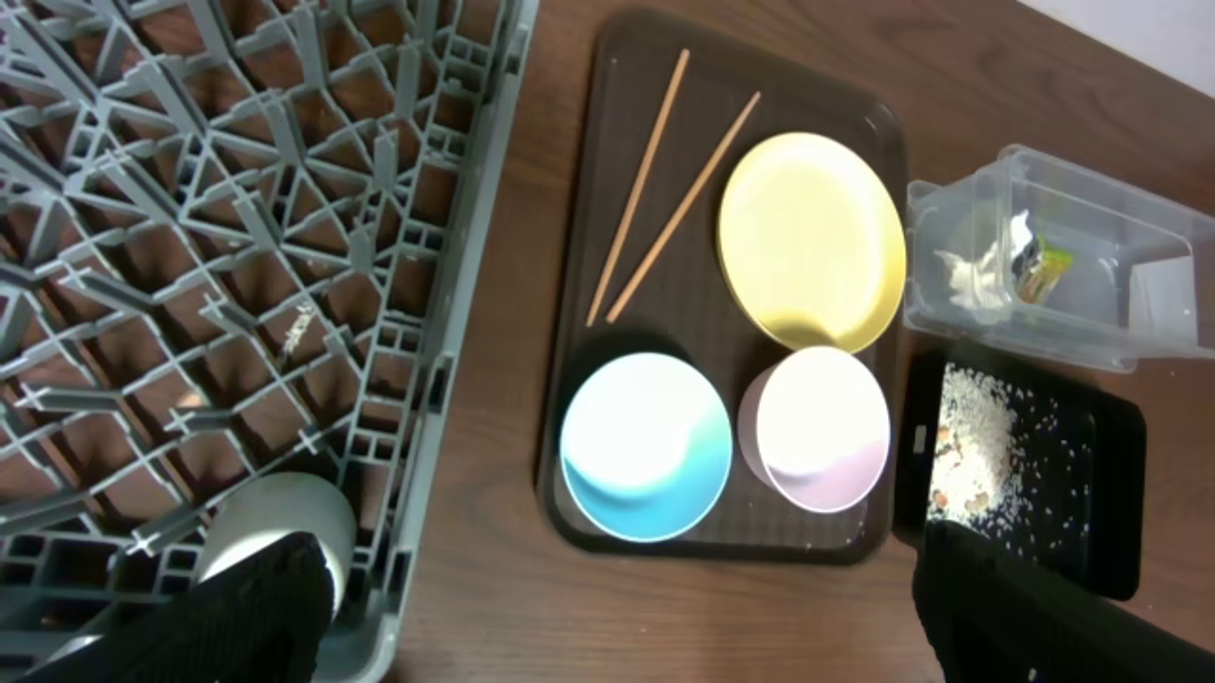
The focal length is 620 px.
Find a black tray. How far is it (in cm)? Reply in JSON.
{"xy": [686, 321], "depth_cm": 47.2}
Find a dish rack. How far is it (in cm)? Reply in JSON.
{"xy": [255, 143], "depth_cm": 36.6}
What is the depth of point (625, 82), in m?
0.476
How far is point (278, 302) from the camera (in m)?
0.372
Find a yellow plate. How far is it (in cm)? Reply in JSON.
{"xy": [811, 249], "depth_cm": 52.0}
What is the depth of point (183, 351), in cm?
35.0
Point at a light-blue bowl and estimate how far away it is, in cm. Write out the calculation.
Position in the image: (648, 437)
Endpoints: (583, 384), (709, 510)
Apparent span = √((709 - 583)² + (510 - 384)²) = 178 px
Physical span ≈ 12.0 cm
Depth = focal length · physical span / apparent span = 620 · 12.0 / 178 = 41.8 cm
